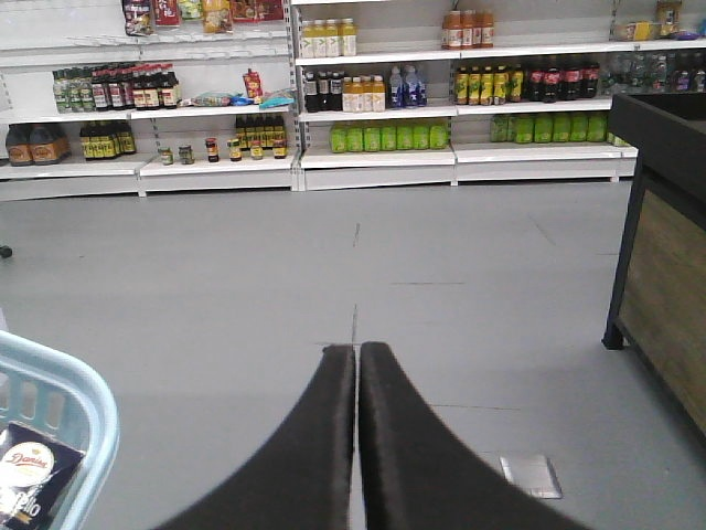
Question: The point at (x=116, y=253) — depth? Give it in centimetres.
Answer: The camera is 254.1 cm from the point at (x=116, y=253).

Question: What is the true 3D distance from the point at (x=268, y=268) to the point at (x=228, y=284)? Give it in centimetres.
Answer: About 18.8 cm, straight-line.

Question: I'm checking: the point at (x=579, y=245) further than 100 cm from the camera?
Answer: Yes.

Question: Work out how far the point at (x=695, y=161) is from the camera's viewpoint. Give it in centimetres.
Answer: 107.5 cm.

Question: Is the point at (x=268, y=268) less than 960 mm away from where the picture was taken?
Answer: No.

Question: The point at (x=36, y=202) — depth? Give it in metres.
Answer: The depth is 3.254 m.

